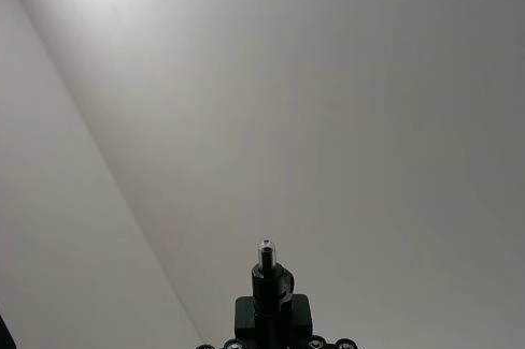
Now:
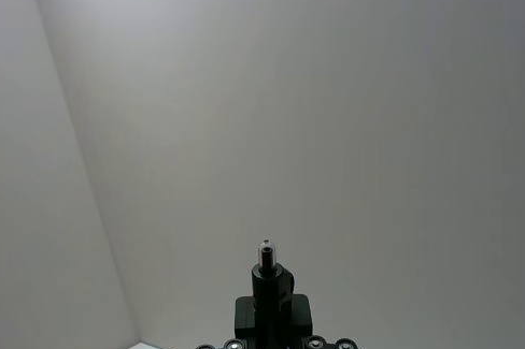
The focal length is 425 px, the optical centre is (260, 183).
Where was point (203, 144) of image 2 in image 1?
[235, 161]
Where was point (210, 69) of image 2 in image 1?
[226, 91]
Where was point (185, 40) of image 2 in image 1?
[198, 72]
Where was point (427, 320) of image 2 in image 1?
[485, 260]
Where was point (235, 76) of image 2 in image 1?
[249, 90]
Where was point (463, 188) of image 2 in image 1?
[481, 122]
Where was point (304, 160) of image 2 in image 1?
[331, 145]
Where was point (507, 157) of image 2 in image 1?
[512, 80]
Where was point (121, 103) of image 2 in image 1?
[152, 148]
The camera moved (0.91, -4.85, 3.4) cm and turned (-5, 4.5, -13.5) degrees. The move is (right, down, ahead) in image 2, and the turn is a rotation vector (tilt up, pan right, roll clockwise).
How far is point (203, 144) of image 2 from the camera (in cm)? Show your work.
Match in image 1: (235, 161)
Lens distortion: small
With the camera's turn undone = (235, 161) rotated by (5, -4.5, 13.5) degrees = (212, 114)
Disparity in y = 114 - 144 = -30 px
Pixels from centre = 114 - 183 = -69 px
Depth = (focal length * move down - pixels from centre * move ahead) / disparity = (425 * (-4.85) - (-69) * 3.4) / (-30) = (-2061.25 - (-234.6)) / (-30) = -1826.65 / (-30) = 60.9 cm
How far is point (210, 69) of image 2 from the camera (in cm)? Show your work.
Match in image 1: (226, 91)
Lens distortion: small
With the camera's turn undone = (226, 91) rotated by (5, -4.5, 13.5) degrees = (219, 41)
Disparity in y = 41 - 69 = -28 px
Pixels from centre = 41 - 183 = -142 px
Depth = (focal length * move down - pixels from centre * move ahead) / disparity = (425 * (-4.85) - (-142) * 3.4) / (-28) = (-2061.25 - (-482.8)) / (-28) = -1578.45 / (-28) = 56.4 cm
